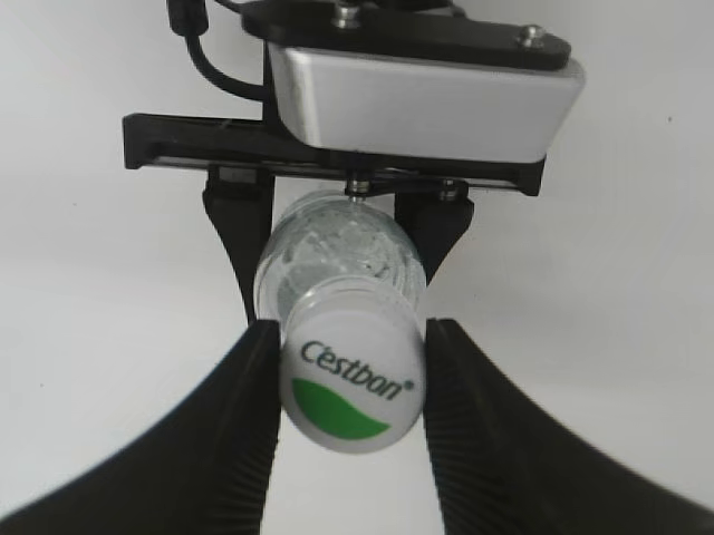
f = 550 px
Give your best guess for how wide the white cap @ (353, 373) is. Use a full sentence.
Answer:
A grasp on the white cap @ (353, 373) requires a jaw opening of about 2.8 centimeters.
